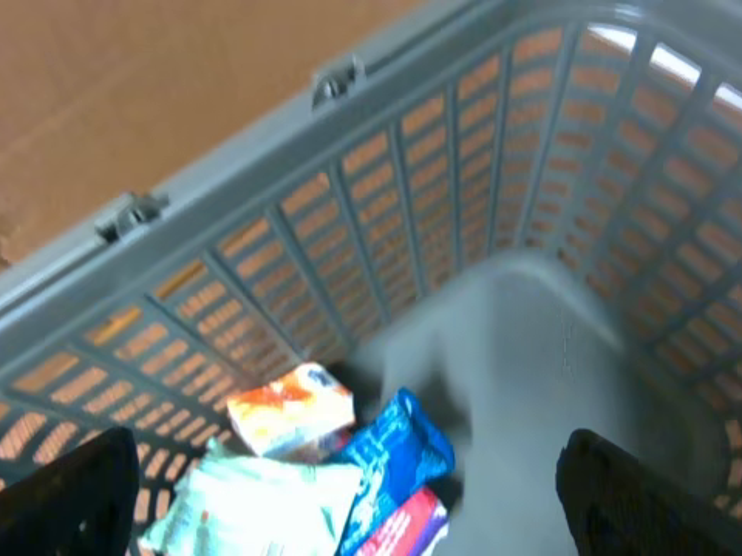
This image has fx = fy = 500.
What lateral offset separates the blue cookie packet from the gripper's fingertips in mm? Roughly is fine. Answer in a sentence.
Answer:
The left/right displacement of the blue cookie packet relative to the tool tip is 34 mm to the right.
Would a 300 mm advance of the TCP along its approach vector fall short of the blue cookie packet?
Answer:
No.
